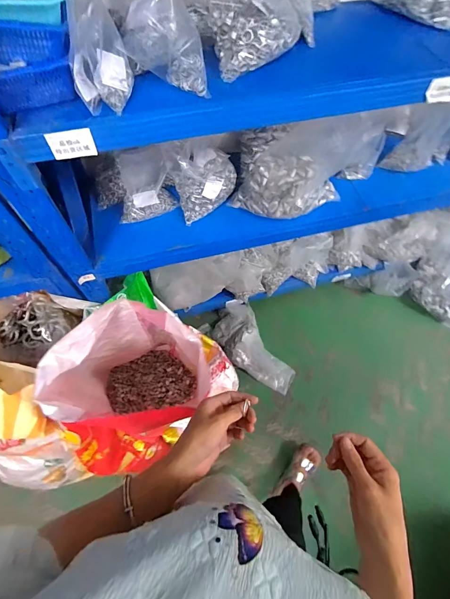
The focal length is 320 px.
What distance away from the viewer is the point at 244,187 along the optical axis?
3.354 feet

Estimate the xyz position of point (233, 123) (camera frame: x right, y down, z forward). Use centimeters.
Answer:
(1.8, -36.6, 63.2)

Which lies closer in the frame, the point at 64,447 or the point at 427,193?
the point at 64,447

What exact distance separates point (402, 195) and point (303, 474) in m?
1.101

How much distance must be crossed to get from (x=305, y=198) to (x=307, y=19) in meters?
0.440

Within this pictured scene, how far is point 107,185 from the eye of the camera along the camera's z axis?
1010 mm

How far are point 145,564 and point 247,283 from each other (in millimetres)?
1138

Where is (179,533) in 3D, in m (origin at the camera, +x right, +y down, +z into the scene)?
(-0.032, 0.163, 0.241)

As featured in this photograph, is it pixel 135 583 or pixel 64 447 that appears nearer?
pixel 135 583

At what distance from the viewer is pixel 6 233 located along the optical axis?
0.755 m

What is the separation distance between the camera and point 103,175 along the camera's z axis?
990 mm

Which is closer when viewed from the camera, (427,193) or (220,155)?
(220,155)

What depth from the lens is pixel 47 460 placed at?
105.9cm

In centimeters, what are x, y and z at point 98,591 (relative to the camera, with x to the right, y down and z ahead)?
(-7.2, 16.6, 19.8)

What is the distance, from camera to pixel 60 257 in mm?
887

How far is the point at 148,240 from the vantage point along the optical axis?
3.365 feet

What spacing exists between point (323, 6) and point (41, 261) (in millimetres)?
1033

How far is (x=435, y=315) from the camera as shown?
1.538 m

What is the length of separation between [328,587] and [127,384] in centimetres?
91.9

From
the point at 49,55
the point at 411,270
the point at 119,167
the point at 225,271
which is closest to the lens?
the point at 49,55

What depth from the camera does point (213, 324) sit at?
1.524m

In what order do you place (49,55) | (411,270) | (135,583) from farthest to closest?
1. (411,270)
2. (49,55)
3. (135,583)

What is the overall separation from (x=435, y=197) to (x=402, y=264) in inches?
14.20
